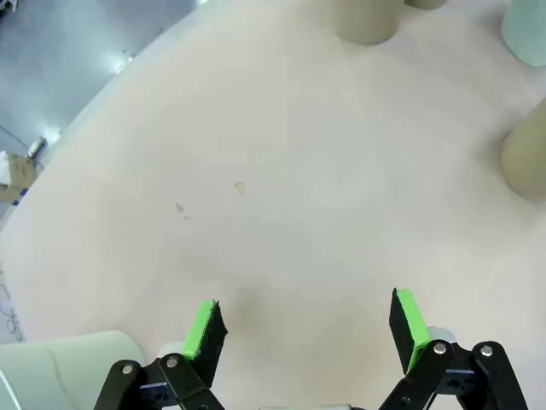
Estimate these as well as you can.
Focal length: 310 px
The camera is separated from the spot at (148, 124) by 0.293 metres.
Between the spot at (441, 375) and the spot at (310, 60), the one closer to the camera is the spot at (441, 375).
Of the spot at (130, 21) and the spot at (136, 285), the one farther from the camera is the spot at (130, 21).
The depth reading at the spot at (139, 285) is 0.271 metres.
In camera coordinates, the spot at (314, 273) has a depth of 0.239 metres.
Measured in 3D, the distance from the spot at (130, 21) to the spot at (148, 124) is 1.759 metres.
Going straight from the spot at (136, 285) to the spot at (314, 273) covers 0.168 metres.
